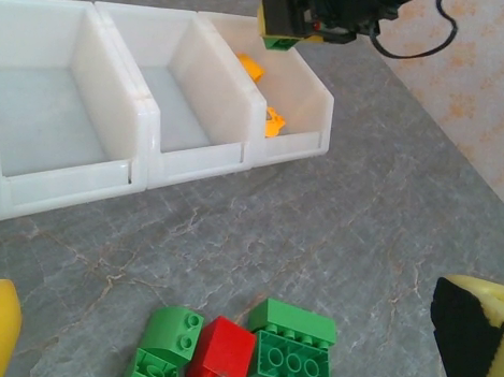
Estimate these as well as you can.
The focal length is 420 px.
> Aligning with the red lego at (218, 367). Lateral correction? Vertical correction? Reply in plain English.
0.2 centimeters left and 18.6 centimeters down to line up with the red lego at (218, 367).
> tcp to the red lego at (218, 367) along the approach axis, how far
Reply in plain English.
Roughly 11.9 centimeters.
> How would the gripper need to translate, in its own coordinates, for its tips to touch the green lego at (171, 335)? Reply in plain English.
Shift 3.4 centimeters left, 17.0 centimeters down and 13.0 centimeters forward.
